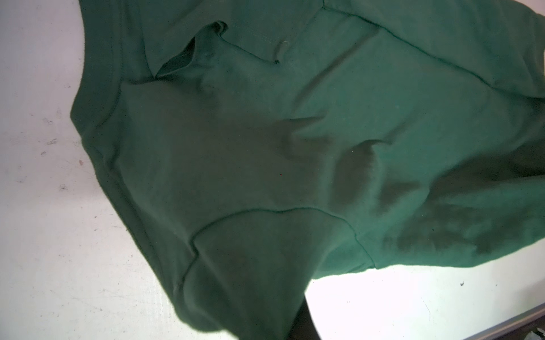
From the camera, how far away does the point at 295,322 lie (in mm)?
60

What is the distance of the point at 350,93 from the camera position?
0.226 metres

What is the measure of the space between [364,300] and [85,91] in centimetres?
36.4

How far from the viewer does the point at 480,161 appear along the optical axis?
0.901 feet

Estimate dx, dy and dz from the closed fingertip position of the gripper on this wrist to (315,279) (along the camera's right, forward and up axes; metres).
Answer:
(0.049, 0.132, -0.074)

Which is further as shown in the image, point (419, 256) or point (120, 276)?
point (419, 256)

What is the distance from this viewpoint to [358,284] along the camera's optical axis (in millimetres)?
239

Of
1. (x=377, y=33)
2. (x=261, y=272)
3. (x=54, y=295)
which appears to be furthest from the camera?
(x=377, y=33)

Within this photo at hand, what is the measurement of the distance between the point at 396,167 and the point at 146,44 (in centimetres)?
30.0

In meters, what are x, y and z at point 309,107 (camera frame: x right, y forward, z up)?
(0.039, 0.212, 0.062)

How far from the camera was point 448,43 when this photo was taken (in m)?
0.255

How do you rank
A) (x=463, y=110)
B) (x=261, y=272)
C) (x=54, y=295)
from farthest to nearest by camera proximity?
(x=463, y=110) → (x=54, y=295) → (x=261, y=272)

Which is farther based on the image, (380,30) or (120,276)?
(380,30)

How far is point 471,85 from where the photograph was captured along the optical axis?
0.267m

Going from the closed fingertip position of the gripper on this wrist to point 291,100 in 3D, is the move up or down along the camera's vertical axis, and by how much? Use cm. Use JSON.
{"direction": "up", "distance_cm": 11.9}

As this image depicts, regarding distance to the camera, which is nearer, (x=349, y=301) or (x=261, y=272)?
(x=261, y=272)

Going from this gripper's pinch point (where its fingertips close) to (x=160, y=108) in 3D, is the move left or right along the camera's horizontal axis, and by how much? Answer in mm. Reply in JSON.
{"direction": "left", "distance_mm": 97}

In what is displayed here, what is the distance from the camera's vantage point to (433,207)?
24.9cm

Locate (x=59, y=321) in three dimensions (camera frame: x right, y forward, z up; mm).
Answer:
(-190, 168, -128)

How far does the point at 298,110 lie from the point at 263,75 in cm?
5.1

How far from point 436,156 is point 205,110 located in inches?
11.89

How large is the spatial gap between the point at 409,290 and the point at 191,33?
38.0 cm

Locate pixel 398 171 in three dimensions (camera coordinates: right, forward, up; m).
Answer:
(0.157, 0.240, -0.005)

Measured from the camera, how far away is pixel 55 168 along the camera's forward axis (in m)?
0.167

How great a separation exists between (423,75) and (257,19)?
0.223 m

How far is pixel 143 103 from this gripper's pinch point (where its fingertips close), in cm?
16.8

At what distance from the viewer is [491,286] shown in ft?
0.961
